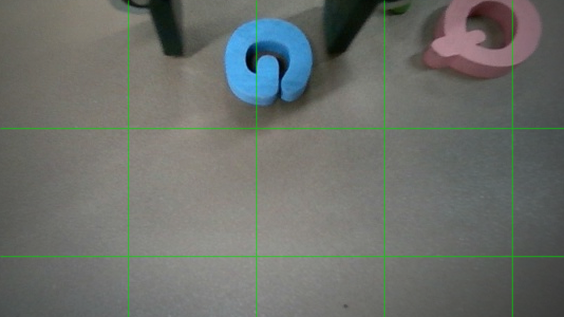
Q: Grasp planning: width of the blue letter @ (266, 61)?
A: Close to 3.1 cm.
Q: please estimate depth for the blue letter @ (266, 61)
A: Somewhere near 14.4 cm.
